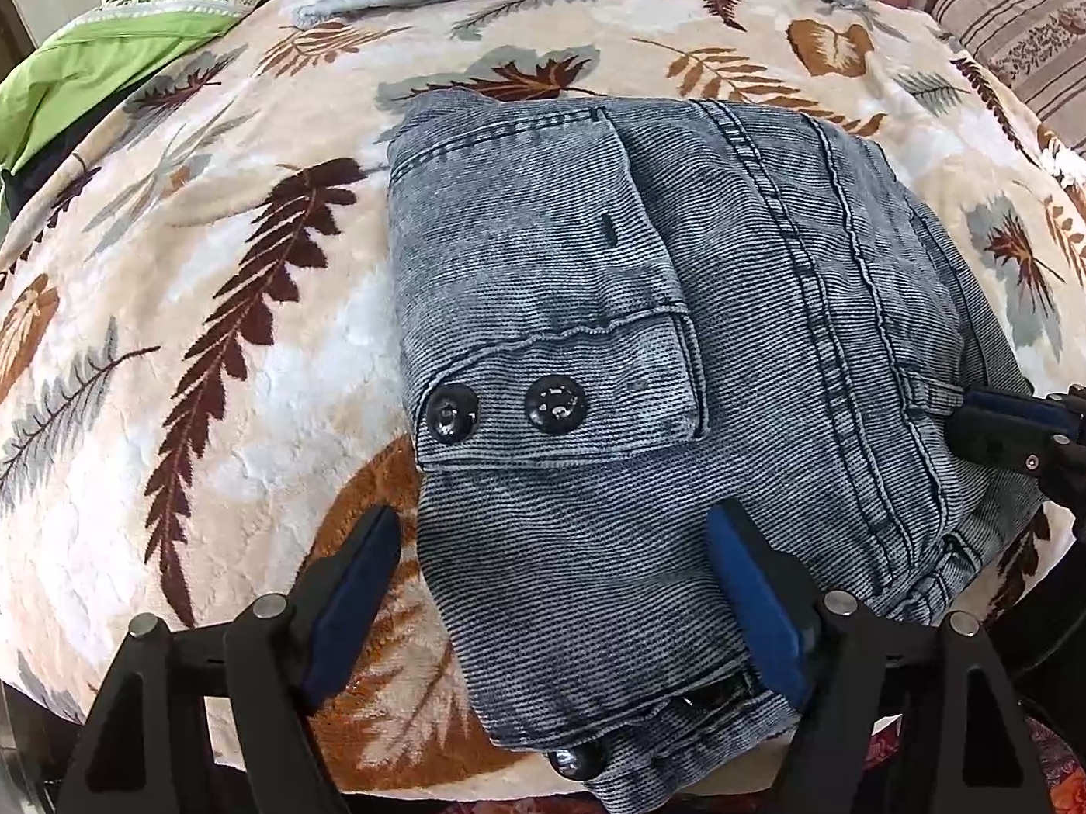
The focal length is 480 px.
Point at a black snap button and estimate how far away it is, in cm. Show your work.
Pixel: (557, 404)
Endpoints: (525, 405), (588, 405)
Size in pixels = 588 − 525 = 63 px
Actual size ≈ 1.5 cm
Depth = focal length × actual size / size in pixels = 480 × 1.5 / 63 = 11.4 cm
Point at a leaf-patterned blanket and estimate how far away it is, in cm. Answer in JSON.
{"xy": [173, 418], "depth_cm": 15.6}
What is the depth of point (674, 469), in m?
0.111
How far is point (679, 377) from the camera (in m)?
0.114
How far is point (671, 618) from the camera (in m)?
0.096
